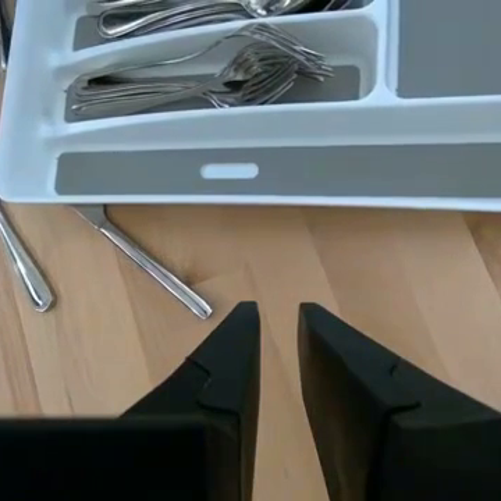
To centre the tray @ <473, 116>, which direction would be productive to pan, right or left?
right
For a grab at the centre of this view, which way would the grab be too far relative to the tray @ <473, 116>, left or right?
left
